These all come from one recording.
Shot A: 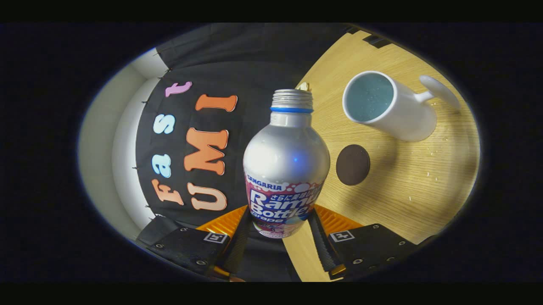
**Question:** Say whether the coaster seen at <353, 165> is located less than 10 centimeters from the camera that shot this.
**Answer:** No

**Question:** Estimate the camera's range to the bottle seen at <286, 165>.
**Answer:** 7.9 centimeters

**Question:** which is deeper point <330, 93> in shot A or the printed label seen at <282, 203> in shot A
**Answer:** Point <330, 93> in shot A

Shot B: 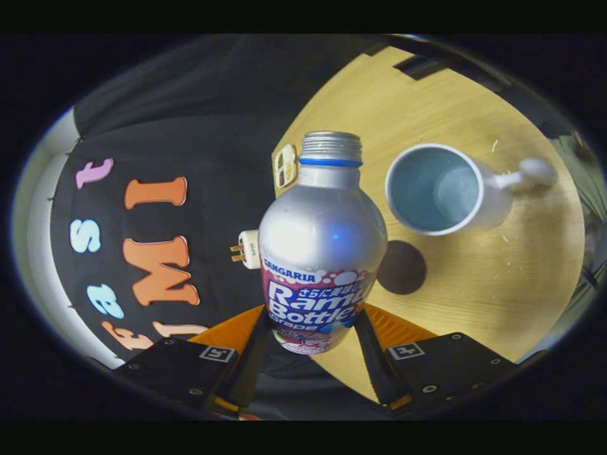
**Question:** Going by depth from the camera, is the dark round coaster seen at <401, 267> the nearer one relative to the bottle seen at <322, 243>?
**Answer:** No

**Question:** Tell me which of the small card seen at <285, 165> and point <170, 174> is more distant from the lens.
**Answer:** Point <170, 174>

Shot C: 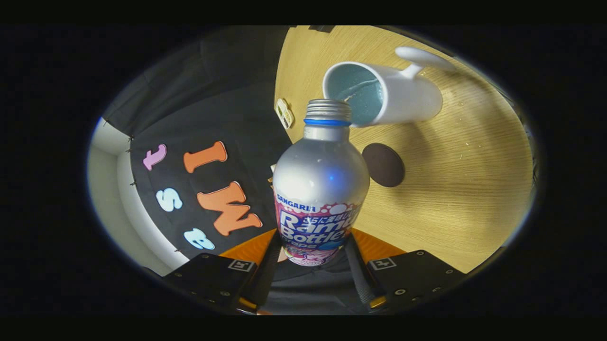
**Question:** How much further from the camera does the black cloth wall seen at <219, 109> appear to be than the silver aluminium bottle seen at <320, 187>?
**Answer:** 49.2 centimeters

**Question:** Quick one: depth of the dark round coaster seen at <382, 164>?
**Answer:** 20.7 centimeters

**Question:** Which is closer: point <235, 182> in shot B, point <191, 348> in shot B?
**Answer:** Point <191, 348> in shot B

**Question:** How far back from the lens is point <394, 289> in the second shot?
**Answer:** 21.7 centimeters

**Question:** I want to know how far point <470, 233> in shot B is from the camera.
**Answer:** 13.3 centimeters

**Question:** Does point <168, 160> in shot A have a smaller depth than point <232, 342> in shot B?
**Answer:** No

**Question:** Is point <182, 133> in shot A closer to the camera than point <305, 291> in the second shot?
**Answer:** No

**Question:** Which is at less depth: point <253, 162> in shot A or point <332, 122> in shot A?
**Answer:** Point <253, 162> in shot A

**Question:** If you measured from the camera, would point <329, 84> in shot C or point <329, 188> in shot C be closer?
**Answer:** Point <329, 188> in shot C

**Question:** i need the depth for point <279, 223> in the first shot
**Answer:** 10.9 centimeters

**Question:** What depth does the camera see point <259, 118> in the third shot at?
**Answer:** 62.5 centimeters

